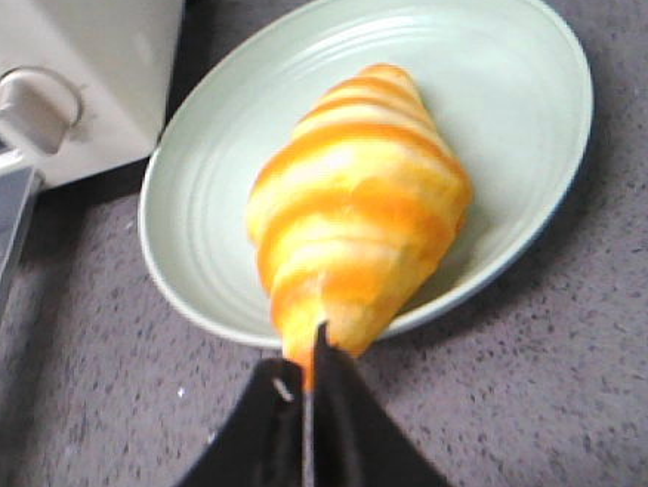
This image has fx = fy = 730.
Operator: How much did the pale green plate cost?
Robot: Can't tell from the photo
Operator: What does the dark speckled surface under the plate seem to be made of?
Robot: Stone or a stone-like material
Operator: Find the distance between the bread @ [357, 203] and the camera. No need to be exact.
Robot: 0.23 m
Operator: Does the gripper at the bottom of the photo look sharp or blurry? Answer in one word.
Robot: Blurry
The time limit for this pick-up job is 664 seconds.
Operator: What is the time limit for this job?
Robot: The time limit is 664 seconds.
